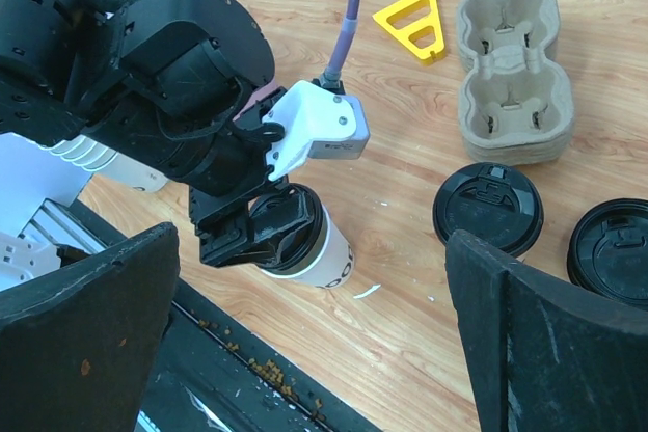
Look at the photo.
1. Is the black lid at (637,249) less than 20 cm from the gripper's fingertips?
no
